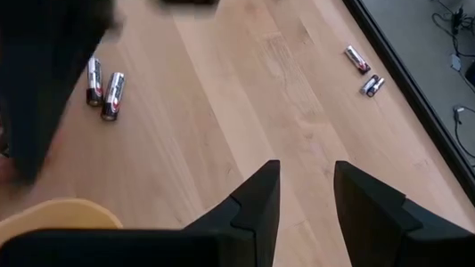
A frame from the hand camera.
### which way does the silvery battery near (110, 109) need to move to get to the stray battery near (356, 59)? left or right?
right

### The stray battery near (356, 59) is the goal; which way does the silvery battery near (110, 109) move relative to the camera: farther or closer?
farther

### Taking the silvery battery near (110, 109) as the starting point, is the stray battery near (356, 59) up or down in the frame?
up

